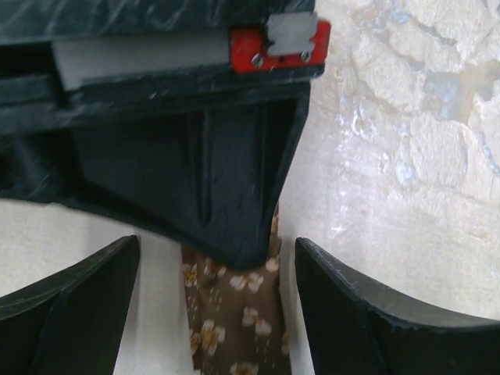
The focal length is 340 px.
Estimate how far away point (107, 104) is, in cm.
5.8
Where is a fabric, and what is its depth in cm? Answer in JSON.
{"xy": [238, 337], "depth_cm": 13.1}
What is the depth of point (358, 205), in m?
0.159
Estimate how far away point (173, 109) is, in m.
0.063
